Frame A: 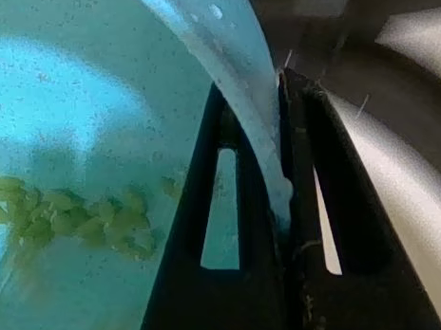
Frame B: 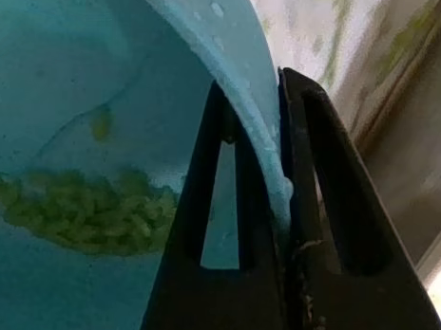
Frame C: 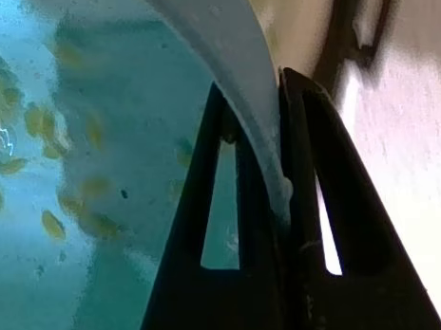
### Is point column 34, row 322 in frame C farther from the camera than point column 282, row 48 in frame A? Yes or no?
no

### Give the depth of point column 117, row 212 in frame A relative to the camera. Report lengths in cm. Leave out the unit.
16.7

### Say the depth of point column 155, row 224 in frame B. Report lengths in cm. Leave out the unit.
16.6

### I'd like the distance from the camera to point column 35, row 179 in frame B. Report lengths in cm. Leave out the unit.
17.2

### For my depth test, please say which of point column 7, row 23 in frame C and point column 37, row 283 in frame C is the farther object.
point column 37, row 283 in frame C

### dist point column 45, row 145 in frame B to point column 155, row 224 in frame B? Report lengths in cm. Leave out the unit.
3.8

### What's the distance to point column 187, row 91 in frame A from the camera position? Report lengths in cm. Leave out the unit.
15.0

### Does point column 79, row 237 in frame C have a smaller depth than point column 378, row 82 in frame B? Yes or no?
yes

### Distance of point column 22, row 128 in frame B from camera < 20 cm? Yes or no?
yes

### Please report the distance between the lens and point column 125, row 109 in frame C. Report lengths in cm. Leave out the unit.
15.2

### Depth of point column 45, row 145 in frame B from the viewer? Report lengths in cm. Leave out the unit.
17.1

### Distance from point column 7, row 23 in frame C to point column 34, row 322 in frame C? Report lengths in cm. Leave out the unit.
7.9

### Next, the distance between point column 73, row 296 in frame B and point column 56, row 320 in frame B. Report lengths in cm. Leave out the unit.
0.7

